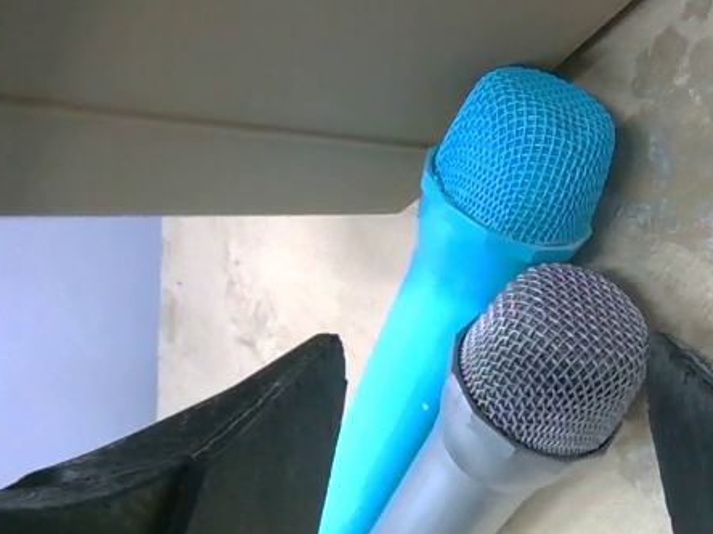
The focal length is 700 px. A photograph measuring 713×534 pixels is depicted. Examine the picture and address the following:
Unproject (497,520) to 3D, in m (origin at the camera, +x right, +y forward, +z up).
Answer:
(0.040, 0.196, -0.073)

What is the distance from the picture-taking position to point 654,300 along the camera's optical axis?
176 mm

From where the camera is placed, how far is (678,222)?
0.169 metres

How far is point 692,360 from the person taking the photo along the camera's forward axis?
0.370 ft

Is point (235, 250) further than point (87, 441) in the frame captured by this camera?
No

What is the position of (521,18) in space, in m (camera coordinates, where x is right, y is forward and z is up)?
(0.041, 0.168, 0.062)

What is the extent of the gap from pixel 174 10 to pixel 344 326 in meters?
0.206

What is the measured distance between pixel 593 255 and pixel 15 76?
146 mm

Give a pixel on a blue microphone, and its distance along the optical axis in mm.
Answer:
(516, 177), 166 mm

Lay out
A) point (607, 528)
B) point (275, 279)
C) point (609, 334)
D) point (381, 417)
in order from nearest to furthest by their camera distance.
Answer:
point (609, 334) → point (607, 528) → point (381, 417) → point (275, 279)

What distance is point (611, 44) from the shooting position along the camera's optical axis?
189mm

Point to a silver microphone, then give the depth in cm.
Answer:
(553,356), 15.7 cm

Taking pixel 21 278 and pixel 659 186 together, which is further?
pixel 21 278

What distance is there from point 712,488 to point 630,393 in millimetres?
67

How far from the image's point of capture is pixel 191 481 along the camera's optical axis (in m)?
0.082

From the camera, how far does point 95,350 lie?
0.664 m

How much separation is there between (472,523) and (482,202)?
9.4cm

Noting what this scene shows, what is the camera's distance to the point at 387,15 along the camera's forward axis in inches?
6.26

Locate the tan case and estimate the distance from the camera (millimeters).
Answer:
[204, 16], 149 millimeters

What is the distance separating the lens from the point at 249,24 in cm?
15.4
